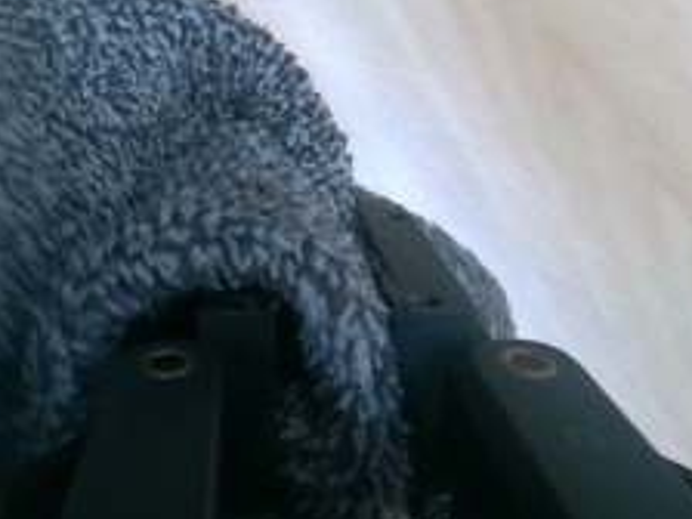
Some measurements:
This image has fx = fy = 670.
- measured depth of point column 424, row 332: 8.0 cm
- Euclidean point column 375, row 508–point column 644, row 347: 11.5 cm
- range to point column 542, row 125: 17.4 cm
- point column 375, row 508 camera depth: 7.8 cm
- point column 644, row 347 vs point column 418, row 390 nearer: Point column 418, row 390
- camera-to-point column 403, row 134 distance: 17.0 cm
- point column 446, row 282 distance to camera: 8.6 cm
